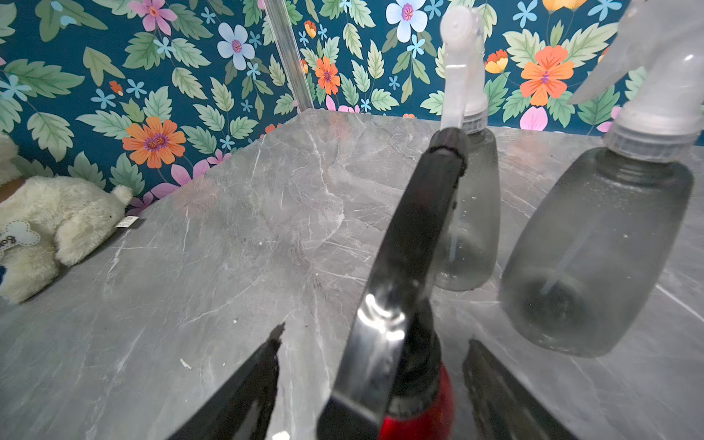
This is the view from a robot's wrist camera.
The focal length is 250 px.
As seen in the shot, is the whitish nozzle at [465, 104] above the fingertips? yes
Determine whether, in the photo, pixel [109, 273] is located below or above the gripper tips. above
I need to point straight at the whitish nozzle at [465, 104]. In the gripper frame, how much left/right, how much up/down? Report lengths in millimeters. 56 right; 77 up
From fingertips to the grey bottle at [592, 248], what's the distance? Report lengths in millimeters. 148
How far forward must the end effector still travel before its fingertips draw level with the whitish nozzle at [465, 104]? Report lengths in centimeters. 8.7
